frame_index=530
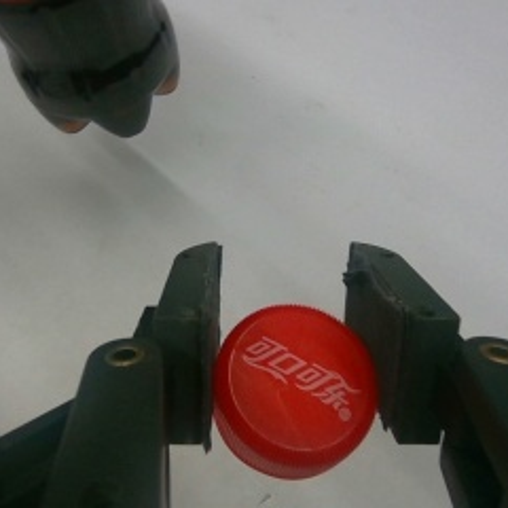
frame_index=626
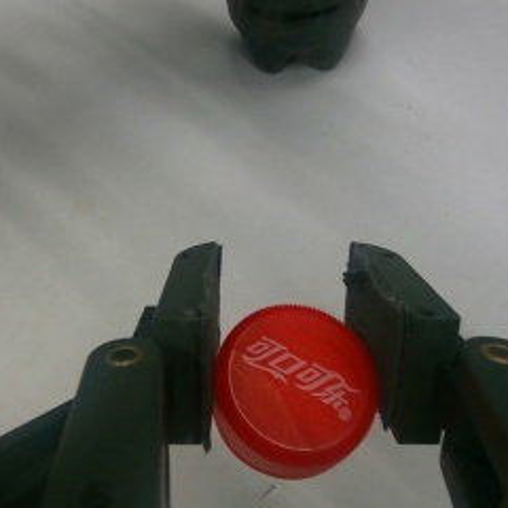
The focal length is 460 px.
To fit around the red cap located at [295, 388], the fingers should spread 2.5 cm.
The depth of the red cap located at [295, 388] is 6.9 cm.
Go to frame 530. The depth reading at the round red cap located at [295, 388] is 6.9 cm.
